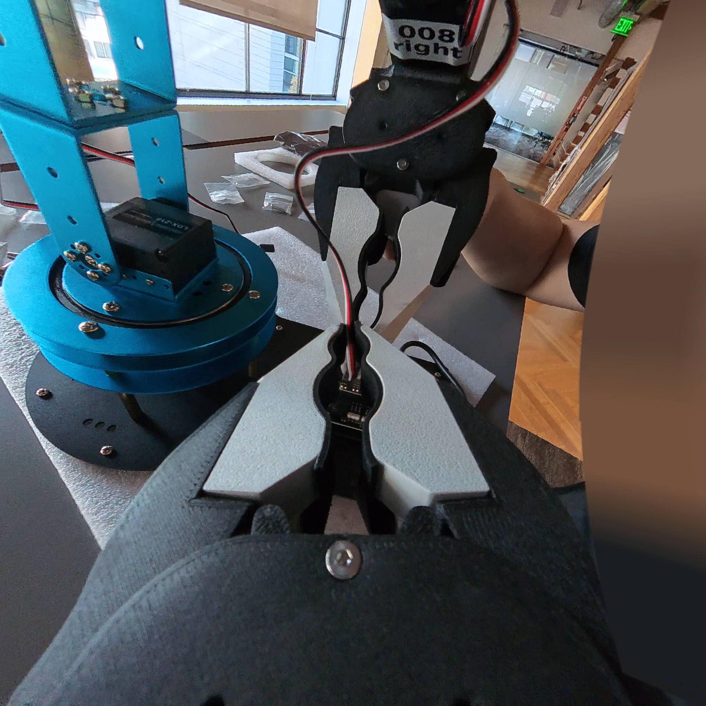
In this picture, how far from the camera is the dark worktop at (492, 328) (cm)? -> 34.5 centimetres
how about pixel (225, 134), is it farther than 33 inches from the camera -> no
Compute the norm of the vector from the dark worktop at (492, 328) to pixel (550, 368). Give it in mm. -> 2129 millimetres
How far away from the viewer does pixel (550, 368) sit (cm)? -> 208.2 centimetres
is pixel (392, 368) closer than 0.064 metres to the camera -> no
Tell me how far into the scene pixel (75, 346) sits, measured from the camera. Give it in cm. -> 11.8 centimetres
